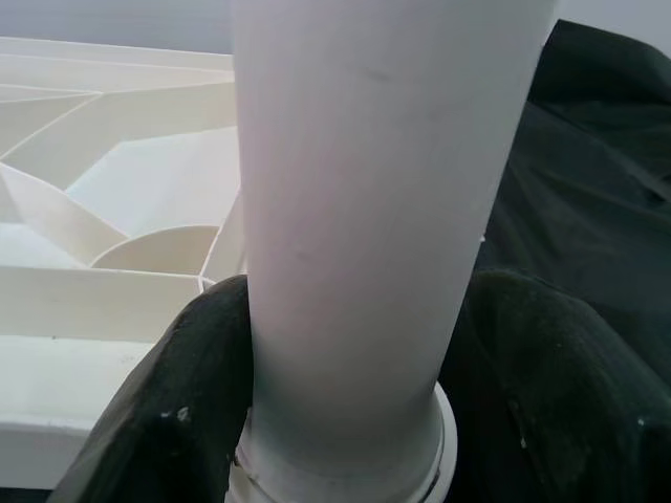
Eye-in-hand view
Seen from the camera, the spot at 312,285 lies at a depth of 60 mm.
When the spot at 630,261 and the spot at 587,161 are compared by distance to the camera, the closer is the spot at 630,261.
In the real scene, the spot at 587,161 and the spot at 403,296 are separated by 249 mm, point to point.
The distance from the camera to the spot at 403,296 is 62 mm.
In the comparison between the spot at 122,130 and the spot at 254,445, the closer to the camera is the spot at 254,445.
The segment joining the spot at 401,427 and the spot at 312,285 has a length of 38 mm.
The scene depth at the spot at 401,427 is 80 mm.
